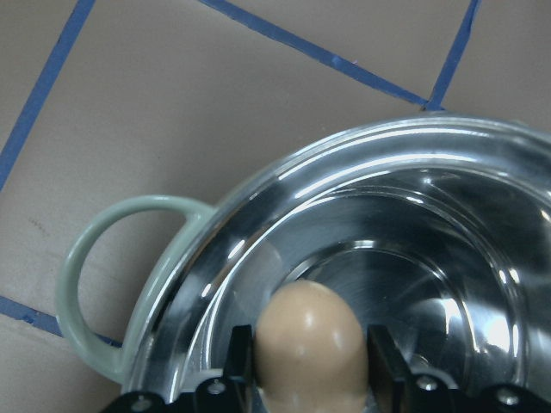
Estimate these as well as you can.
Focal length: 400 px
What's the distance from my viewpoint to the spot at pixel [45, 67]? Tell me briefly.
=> 253 mm from the camera.
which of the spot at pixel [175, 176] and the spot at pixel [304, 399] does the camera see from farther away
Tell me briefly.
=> That would be the spot at pixel [175, 176].
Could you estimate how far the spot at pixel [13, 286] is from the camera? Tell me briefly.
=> 249 mm or so.
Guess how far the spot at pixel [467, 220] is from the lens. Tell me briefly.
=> The depth is 218 mm.
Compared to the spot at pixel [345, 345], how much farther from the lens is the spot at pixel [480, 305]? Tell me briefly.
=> by 94 mm
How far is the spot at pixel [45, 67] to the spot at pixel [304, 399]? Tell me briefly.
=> Just about 250 mm.
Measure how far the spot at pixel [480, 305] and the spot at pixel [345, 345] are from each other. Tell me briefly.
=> Around 135 mm.
